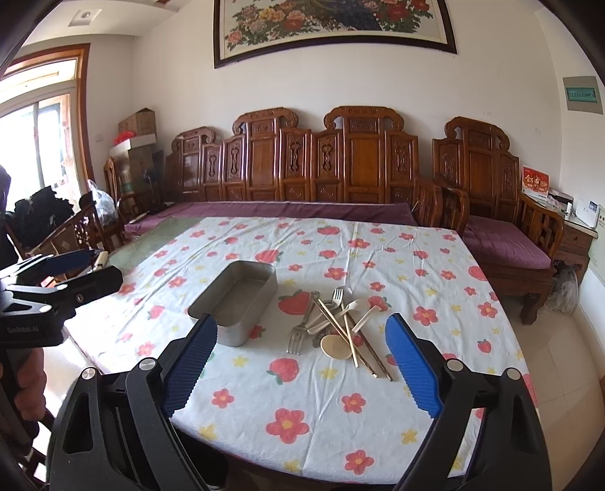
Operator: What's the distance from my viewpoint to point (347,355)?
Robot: 344 millimeters.
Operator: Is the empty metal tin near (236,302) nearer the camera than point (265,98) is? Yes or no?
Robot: Yes.
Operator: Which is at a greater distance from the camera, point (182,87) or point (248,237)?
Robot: Point (182,87).
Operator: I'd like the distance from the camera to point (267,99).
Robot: 1410 millimeters.
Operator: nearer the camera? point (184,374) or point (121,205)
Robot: Point (184,374).
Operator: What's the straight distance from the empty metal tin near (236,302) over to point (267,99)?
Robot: 1545 millimeters.
